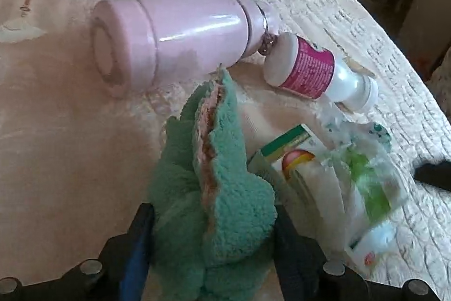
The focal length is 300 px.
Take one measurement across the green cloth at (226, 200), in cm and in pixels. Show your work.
Actual size ~ 4.7 cm
Edge pixels: (152, 205), (275, 197)
Apparent size = sqrt((275 - 152)**2 + (205 - 197)**2) = 123 px
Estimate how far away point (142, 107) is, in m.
0.205
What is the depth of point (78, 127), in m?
0.181
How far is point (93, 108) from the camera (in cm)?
19.3
